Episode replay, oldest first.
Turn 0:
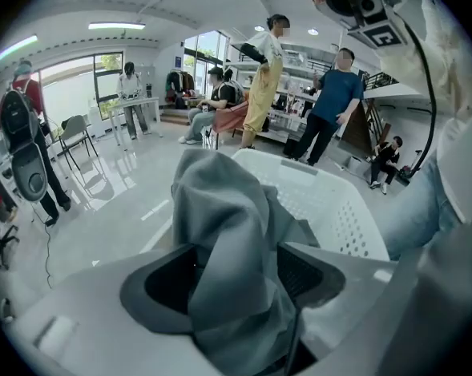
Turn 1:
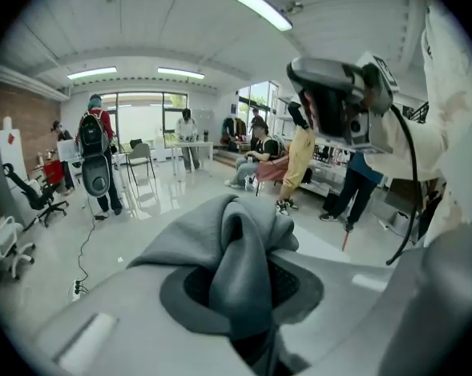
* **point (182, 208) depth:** 160 cm.
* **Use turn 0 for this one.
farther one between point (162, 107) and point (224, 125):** Point (162, 107).
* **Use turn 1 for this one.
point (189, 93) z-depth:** 370 cm.
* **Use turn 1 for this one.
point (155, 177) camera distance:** 235 cm.
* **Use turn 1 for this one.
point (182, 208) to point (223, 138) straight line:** 444 cm.
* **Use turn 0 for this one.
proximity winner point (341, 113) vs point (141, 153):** Point (341, 113).
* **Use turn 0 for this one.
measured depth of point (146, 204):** 92 cm.
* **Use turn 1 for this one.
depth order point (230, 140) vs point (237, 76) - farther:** Point (230, 140).
